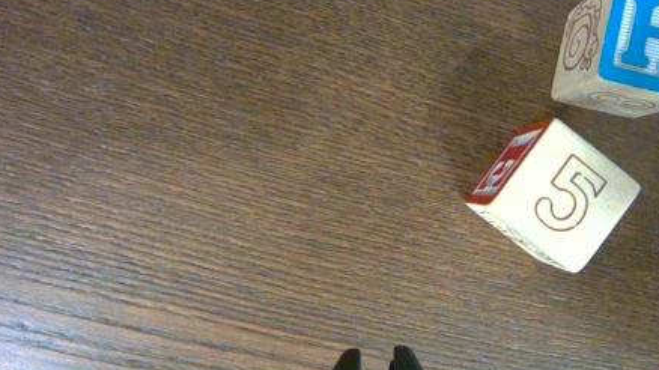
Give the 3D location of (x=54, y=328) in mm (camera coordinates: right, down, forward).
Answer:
(-84, 45, 158)

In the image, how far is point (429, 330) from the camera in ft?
0.50

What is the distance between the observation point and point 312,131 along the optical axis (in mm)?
156

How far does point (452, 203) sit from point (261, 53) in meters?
0.08

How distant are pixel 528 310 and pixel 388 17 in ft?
0.34

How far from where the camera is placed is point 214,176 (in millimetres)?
157

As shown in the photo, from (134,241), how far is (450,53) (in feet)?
0.38

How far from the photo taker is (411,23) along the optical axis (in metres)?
0.16

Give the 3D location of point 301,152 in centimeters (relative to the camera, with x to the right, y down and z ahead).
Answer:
(-0.8, -1.0, 15.6)

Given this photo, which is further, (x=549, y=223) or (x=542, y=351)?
(x=542, y=351)

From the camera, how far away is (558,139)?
0.12 metres

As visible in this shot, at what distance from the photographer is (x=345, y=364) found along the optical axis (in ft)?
0.27

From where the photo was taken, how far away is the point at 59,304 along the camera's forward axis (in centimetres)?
15.8

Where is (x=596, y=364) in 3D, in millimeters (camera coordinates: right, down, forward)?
(88, 59, 150)

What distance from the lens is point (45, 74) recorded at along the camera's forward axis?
161 mm

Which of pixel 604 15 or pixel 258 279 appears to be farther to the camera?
pixel 258 279

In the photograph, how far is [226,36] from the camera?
0.16m

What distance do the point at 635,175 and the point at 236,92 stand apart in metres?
0.13

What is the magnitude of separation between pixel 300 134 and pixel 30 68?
0.278 feet

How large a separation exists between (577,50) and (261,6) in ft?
0.32

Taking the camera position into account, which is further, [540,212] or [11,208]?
[11,208]
